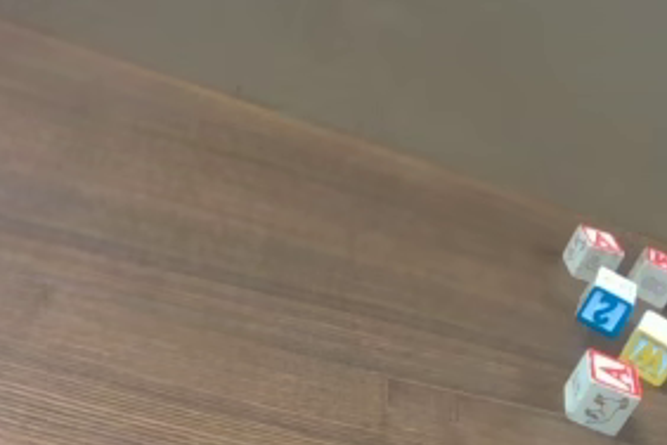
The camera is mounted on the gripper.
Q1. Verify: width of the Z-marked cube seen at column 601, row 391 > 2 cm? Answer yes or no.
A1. Yes.

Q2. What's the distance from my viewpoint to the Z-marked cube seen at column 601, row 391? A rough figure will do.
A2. 0.41 m.

